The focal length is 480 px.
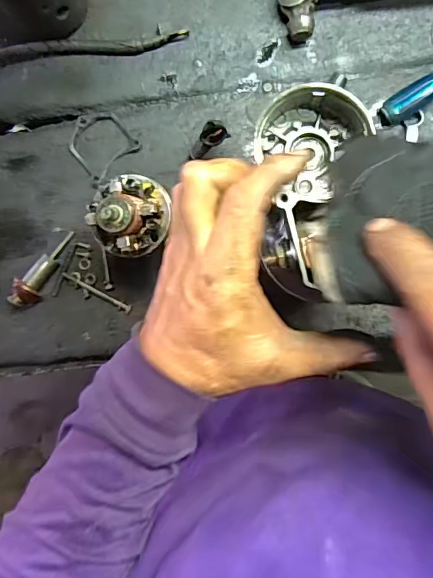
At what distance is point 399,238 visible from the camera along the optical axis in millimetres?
194

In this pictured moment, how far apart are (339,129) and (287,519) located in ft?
0.833

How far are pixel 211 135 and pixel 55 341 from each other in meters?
0.295

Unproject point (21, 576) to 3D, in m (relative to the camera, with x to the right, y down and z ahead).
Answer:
(-0.110, 0.158, 0.309)

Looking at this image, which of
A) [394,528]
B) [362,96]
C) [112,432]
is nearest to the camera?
[394,528]

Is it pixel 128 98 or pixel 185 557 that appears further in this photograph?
pixel 128 98

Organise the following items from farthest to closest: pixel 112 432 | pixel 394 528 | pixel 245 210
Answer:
1. pixel 112 432
2. pixel 394 528
3. pixel 245 210

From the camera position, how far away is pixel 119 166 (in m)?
0.530

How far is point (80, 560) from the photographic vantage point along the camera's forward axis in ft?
1.007

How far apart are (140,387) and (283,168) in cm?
15.4

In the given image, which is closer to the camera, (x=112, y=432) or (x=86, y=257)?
(x=112, y=432)

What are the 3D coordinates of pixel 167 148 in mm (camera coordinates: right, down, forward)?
(-55, -162, 523)

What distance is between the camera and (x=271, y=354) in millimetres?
269

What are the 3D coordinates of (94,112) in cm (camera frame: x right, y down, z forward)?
(-14.0, -20.6, 52.7)

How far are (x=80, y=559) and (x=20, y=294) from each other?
0.307 meters

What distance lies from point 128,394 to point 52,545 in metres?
0.094

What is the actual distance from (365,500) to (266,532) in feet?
0.183

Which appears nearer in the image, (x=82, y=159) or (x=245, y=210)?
(x=245, y=210)

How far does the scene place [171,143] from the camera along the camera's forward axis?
523mm

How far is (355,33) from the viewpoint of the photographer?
0.482 meters

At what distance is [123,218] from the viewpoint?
384mm

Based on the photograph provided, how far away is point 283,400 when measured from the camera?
440 mm

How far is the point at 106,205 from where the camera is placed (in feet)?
1.273
